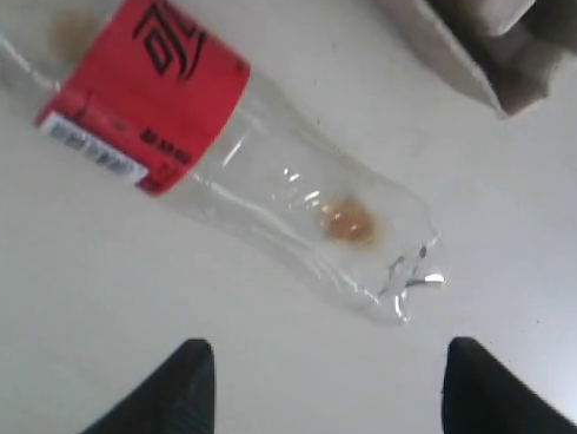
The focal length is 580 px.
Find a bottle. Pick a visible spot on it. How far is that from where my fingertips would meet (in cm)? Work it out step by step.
Where the fingertips would meet: at (335, 379), depth: about 12.0 cm
Bottle: at (270, 181), depth: about 26.6 cm
Forward = object depth - fingertip depth = 26.6 - 12.0 = 14.6 cm
Right of the fingertips: about -3.0 cm
Down from the fingertips: about -5.2 cm
Total distance = sqrt(forward^2 + right^2 + down^2) = sqrt(14.6^2 + (-3.0)^2 + (-5.2)^2) = 15.8 cm
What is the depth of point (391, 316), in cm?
31.6
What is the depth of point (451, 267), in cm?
31.7
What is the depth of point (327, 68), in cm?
25.7
